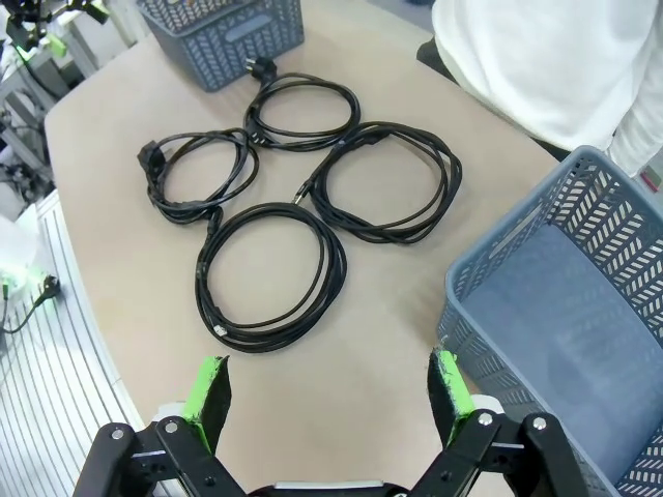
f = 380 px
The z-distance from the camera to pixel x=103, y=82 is 25 in.
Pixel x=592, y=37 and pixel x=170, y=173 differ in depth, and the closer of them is pixel x=592, y=37.
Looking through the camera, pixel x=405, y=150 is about 18 in away.
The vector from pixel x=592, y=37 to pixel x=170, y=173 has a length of 23 in.
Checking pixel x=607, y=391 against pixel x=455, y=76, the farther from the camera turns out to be pixel x=455, y=76.
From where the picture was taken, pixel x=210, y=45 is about 19 in away.
